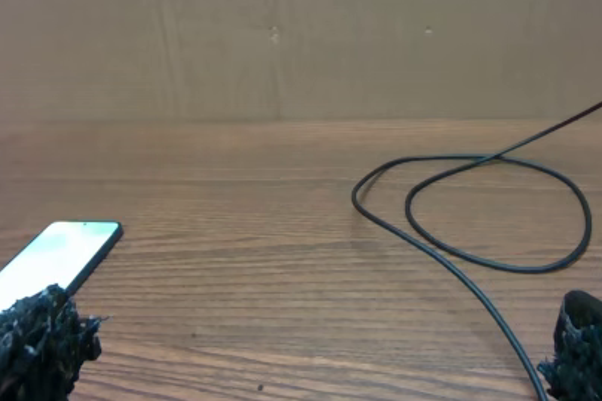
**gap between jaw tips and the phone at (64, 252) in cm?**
39.3 cm

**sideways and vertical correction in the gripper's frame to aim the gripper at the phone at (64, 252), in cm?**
22.4 cm to the left, 19.1 cm down

